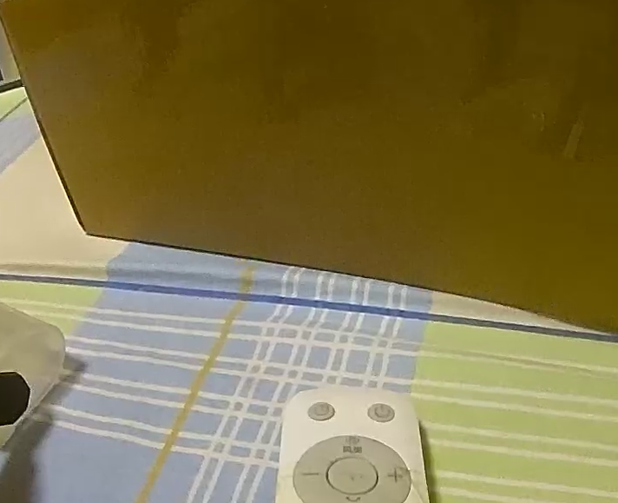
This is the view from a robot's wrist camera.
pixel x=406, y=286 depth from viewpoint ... 24.8 centimeters
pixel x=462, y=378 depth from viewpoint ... 21.1 centimeters
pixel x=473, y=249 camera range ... 22.3 centimeters
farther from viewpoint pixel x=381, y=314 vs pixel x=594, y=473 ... pixel x=381, y=314
